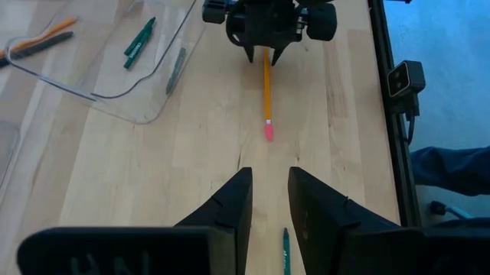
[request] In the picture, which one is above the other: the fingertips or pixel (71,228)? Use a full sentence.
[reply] The fingertips appear above pixel (71,228) in the picture.
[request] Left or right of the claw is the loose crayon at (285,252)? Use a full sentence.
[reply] In the photo, the loose crayon at (285,252) is found to the right of the gripper.
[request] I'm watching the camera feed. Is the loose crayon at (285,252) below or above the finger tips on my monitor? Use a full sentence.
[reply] In the photo, the loose crayon at (285,252) is below the finger tips.
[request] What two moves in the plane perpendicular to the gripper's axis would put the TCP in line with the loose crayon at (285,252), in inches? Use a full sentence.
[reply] In the gripper frame, pointing the fingers straight at the loose crayon at (285,252) calls for a shift of 1.6 inches to the right and 7.8 inches down.
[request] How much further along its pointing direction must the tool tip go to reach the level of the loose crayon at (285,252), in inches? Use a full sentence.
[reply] In the pointing direction, the distance still to close between the jaws and the loose crayon at (285,252) is 6.4 inches.
